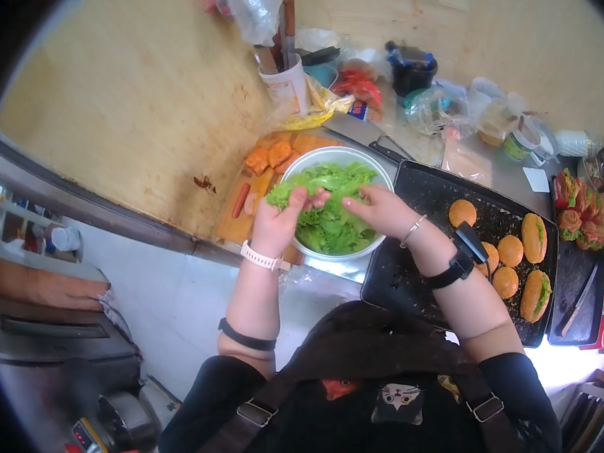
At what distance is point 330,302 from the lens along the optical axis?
1.292 m

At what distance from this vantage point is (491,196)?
50.6 centimetres

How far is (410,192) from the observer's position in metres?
0.569

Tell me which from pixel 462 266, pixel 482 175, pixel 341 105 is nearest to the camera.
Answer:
pixel 462 266

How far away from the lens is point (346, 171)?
514 mm

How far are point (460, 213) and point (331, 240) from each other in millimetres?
336

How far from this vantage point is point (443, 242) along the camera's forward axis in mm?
273

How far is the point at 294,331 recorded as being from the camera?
4.179 feet

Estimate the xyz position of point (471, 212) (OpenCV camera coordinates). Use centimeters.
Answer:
(42.6, -4.3, 47.7)

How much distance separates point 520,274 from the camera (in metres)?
0.428

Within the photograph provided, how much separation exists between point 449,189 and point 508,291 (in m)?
0.327

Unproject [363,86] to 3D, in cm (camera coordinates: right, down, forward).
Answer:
(17.4, -42.7, 59.6)

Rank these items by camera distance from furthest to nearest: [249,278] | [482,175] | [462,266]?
[482,175] → [249,278] → [462,266]

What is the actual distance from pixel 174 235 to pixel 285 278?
2.909 feet

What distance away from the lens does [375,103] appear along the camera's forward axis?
618 millimetres

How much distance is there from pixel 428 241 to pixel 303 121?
1.866 feet

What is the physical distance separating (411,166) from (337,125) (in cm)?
41.4

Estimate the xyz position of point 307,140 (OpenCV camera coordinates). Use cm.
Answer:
(1.4, -26.3, 67.9)

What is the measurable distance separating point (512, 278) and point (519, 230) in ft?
0.574

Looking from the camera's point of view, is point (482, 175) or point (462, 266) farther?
point (482, 175)

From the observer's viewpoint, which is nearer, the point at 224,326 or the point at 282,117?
the point at 224,326

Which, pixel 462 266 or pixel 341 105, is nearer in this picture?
pixel 462 266

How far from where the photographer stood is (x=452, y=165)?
0.540 metres
